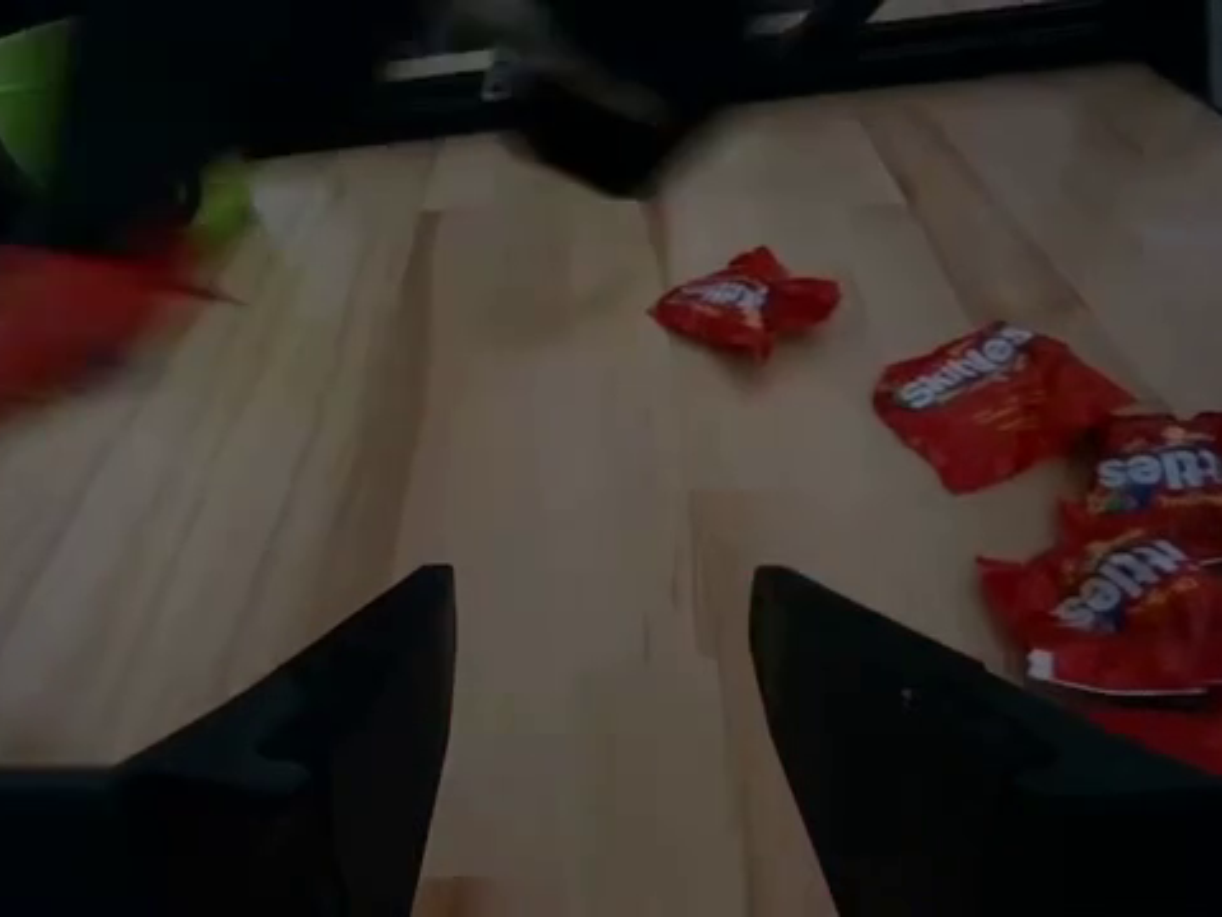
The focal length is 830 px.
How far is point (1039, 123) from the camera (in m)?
0.50
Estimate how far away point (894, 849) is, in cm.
7.3
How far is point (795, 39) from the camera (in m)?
0.55
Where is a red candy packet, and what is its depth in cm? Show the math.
Location: (989, 403)
Edges: (908, 442), (1081, 360)
Span in pixels = sqrt((1081 - 908)^2 + (442 - 360)^2) = 191 px
True span: about 6.9 cm
Distance from the camera = focal length * true span / span in pixels = 830 * 6.9 / 191 = 30.0 cm
